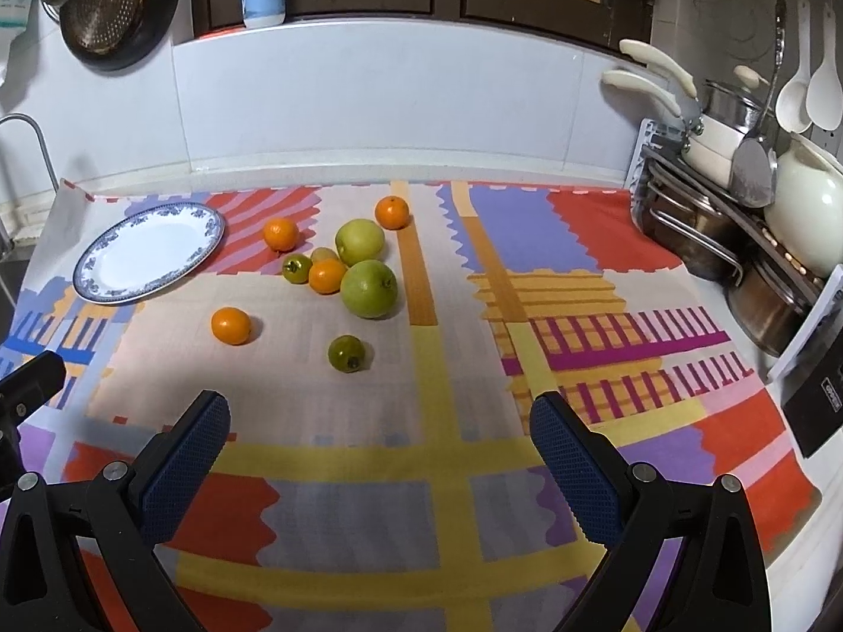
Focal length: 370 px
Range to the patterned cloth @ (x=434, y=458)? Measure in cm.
21.7
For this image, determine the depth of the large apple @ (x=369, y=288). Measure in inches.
11.6
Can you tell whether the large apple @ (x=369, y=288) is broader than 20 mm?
yes
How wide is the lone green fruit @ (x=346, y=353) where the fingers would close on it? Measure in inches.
1.1
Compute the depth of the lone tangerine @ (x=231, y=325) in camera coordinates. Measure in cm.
27.8
